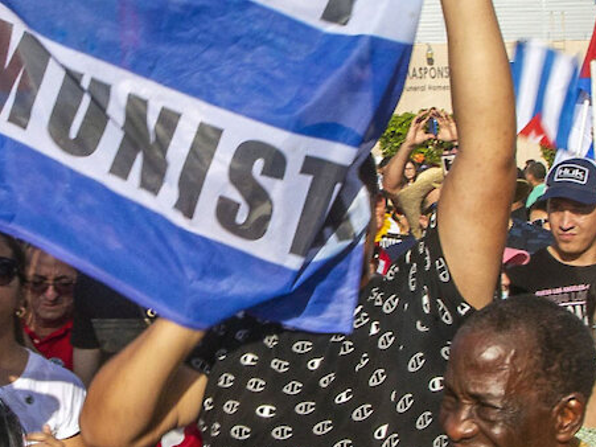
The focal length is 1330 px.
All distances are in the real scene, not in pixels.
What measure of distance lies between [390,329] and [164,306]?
492 mm

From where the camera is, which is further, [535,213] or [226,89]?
[535,213]

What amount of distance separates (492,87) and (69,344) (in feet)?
6.44

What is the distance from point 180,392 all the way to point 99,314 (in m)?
1.42

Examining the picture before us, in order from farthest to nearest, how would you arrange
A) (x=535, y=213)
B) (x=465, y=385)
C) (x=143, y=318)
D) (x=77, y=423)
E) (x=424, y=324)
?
1. (x=535, y=213)
2. (x=143, y=318)
3. (x=77, y=423)
4. (x=424, y=324)
5. (x=465, y=385)

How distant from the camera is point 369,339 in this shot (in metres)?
2.92

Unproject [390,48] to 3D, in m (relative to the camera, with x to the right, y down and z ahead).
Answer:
(0.21, -0.40, 3.07)

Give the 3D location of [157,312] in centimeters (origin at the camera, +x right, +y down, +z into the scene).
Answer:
(-31, 19, 288)

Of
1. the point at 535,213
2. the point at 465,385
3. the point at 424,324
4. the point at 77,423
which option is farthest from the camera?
the point at 535,213

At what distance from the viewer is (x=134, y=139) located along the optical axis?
304 centimetres

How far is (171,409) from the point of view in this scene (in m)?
2.97

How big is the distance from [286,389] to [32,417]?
0.97 meters

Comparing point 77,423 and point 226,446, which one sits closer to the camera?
point 226,446

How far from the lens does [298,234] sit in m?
2.99

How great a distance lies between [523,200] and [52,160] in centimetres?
662

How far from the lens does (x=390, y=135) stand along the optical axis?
16148mm

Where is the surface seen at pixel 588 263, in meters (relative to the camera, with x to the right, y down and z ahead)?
(1.20, 0.17, 5.71)

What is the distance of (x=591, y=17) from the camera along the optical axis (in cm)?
2456

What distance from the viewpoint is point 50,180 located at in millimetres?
2990

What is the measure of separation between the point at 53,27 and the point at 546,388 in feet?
4.59

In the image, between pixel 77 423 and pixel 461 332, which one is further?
pixel 77 423

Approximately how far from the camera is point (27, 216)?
2.96 meters

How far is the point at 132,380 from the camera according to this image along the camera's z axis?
2.87m
